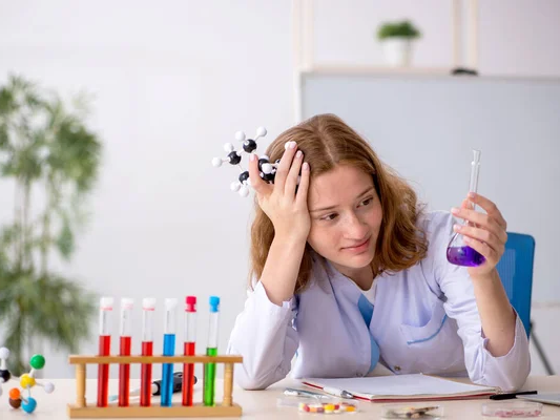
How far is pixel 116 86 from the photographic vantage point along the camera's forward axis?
4184 millimetres

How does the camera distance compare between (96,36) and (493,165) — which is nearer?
(493,165)

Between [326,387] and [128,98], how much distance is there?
10.1ft

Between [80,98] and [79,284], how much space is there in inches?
37.9

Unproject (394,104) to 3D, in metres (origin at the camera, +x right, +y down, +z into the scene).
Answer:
(0.49, -0.45, 3.30)

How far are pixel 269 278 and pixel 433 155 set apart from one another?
1907 mm

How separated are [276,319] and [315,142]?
38 centimetres

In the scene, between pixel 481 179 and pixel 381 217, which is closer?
pixel 381 217

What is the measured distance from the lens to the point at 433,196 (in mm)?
3294

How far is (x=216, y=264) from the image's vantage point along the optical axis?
4.23 m

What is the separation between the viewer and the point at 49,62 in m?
4.15

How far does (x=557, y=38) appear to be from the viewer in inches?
174

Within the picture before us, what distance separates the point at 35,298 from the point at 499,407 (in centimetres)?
297

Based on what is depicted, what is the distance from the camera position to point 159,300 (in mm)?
4152

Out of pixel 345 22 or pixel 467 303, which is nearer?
pixel 467 303

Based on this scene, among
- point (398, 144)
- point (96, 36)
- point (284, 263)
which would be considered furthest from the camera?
point (96, 36)

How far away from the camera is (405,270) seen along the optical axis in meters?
1.76

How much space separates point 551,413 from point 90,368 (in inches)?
29.7

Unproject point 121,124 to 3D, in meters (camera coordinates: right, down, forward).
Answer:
(-0.85, -0.46, 4.18)

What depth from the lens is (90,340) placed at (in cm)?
393

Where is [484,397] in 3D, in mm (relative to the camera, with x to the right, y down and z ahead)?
(367, 336, 1383)

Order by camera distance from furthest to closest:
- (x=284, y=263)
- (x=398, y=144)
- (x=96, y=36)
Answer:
1. (x=96, y=36)
2. (x=398, y=144)
3. (x=284, y=263)

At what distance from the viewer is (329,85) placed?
327 centimetres
